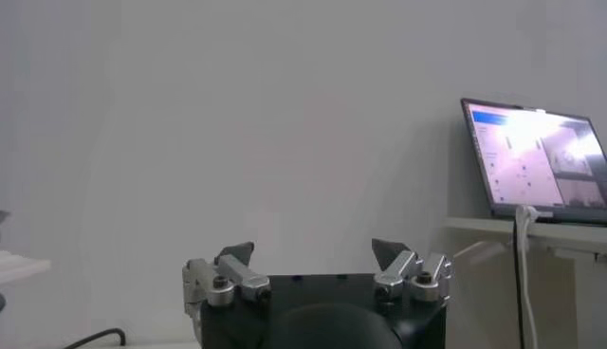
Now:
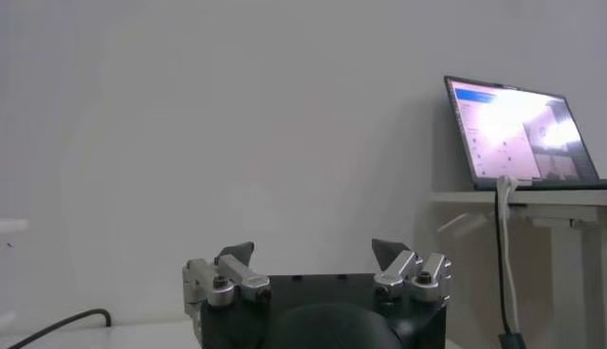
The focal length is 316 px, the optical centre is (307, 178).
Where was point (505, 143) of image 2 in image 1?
[524, 168]
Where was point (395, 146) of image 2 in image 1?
[410, 169]
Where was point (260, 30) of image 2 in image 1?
[276, 55]
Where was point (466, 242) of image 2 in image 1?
[483, 269]
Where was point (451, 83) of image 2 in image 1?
[468, 106]
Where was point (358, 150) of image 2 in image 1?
[373, 173]
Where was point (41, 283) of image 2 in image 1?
[61, 300]
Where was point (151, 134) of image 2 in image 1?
[169, 157]
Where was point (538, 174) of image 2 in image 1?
[560, 200]
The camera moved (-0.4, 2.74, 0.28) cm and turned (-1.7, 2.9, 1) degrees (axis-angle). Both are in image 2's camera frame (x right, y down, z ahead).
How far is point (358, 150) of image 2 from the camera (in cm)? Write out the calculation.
Same point in image 1: (373, 173)
Lens distortion: small
Corrected for the turn = (373, 173) rotated by (1.7, -2.9, -1) degrees = (356, 163)
Shift in y = 163 - 150 = 13 px
Pixels from centre = 163 - 178 = -15 px
Depth = (focal length · move down - pixels from centre · move ahead) / shift = (316 · 2.74 - (-15) · 0.28) / 13 = (865.84 - (-4.2)) / 13 = 870.04 / 13 = 66.9 cm
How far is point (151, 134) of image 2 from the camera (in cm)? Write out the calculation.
Same point in image 1: (169, 157)
Lens distortion: small
Corrected for the turn = (169, 157) rotated by (1.7, -2.9, -1) degrees = (149, 150)
Shift in y = 150 - 134 = 16 px
Pixels from centre = 150 - 178 = -28 px
Depth = (focal length · move down - pixels from centre · move ahead) / shift = (316 · 2.74 - (-28) · 0.28) / 16 = (865.84 - (-7.84)) / 16 = 873.68 / 16 = 54.6 cm
